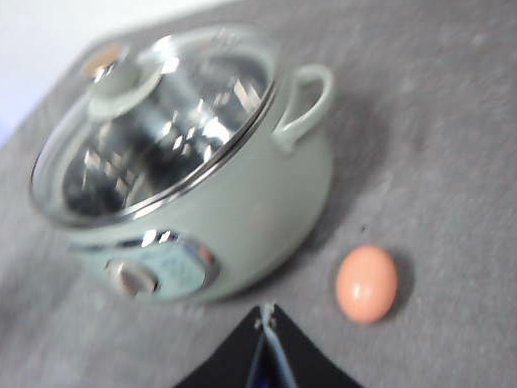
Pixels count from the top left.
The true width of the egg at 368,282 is 2 inches.
